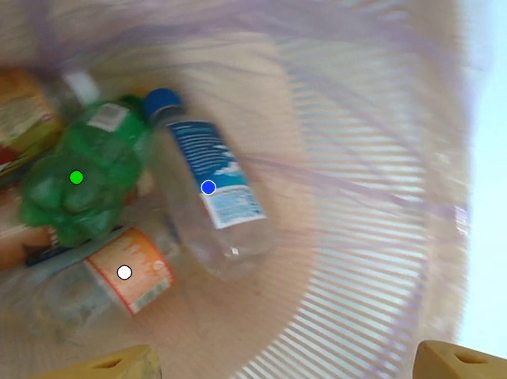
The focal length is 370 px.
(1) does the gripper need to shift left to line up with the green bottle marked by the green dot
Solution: yes
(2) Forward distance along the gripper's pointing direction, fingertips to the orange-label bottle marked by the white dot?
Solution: approx. 151 mm
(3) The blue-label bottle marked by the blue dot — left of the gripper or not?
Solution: yes
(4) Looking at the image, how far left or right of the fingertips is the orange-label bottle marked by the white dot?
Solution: left: 114 mm
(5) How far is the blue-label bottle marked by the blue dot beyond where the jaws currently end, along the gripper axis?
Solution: approx. 171 mm
